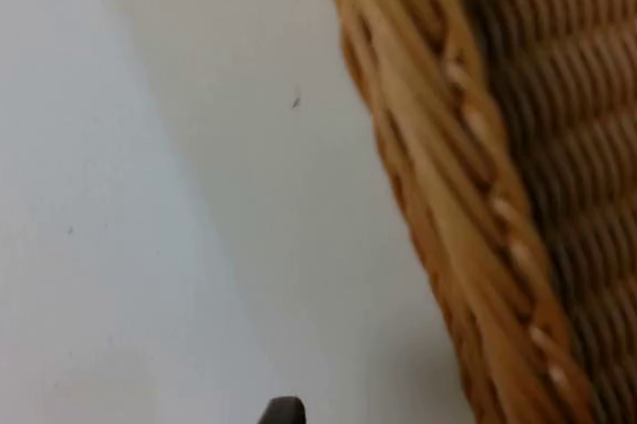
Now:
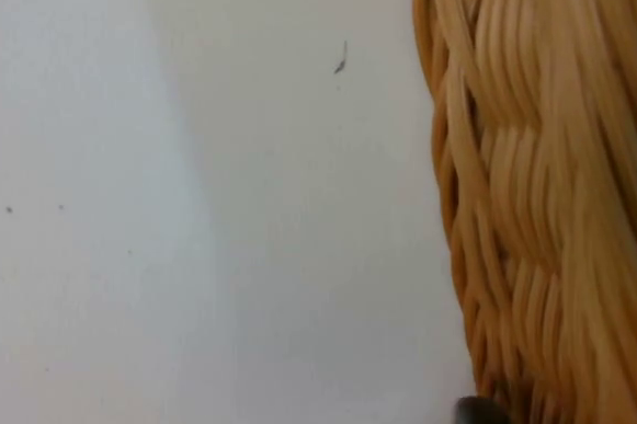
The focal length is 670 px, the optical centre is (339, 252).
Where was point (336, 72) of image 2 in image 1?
[292, 107]
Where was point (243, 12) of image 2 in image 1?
[220, 70]
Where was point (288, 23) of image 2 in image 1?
[255, 73]
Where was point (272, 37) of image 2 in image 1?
[243, 86]
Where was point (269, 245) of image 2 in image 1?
[259, 240]
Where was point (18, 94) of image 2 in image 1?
[66, 151]
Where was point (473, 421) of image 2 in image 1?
on the gripper
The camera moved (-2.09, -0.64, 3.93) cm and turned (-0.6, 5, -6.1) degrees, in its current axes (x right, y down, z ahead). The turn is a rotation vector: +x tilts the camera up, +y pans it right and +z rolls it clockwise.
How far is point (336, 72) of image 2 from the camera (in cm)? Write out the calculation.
Match in image 1: (292, 107)
Lens distortion: small
Without the rotation = (292, 107) rotated by (0.6, -5, 6.1) degrees = (249, 91)
Disparity in x = 249 - 336 = -87 px
Pixels from centre = 249 - 339 = -90 px
Depth = (focal length × move right - pixels from centre × move ahead) / disparity = (670 × (-2.09) - (-90) × 3.93) / (-87) = (-1400.3 - (-353.7)) / (-87) = -1046.6 / (-87) = 12.0 cm
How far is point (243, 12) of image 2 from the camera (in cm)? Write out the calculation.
Match in image 1: (220, 70)
Lens distortion: small
Without the rotation = (220, 70) rotated by (0.6, -5, 6.1) degrees = (179, 44)
Disparity in x = 179 - 243 = -64 px
Pixels from centre = 179 - 339 = -160 px
Depth = (focal length × move right - pixels from centre × move ahead) / disparity = (670 × (-2.09) - (-160) × 3.93) / (-64) = (-1400.3 - (-628.8)) / (-64) = -771.5 / (-64) = 12.1 cm
